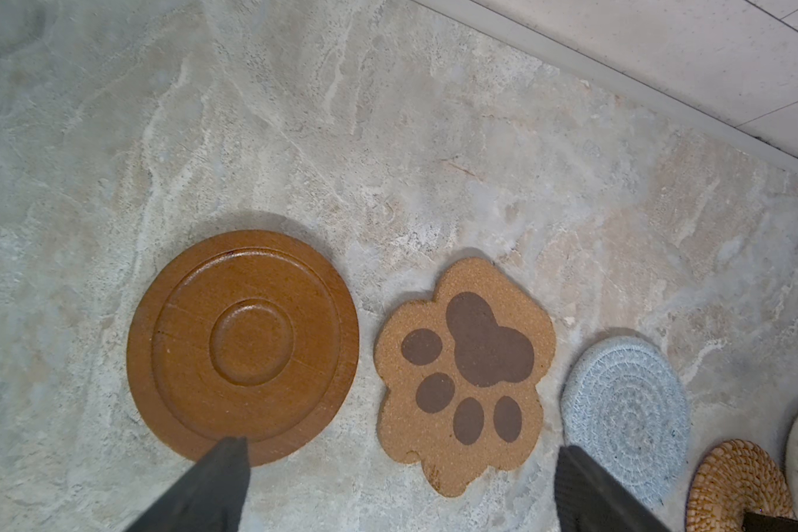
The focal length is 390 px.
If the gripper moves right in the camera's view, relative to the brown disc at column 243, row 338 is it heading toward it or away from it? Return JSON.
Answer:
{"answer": "away from it"}
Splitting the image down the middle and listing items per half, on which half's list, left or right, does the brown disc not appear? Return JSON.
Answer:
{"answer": "right"}
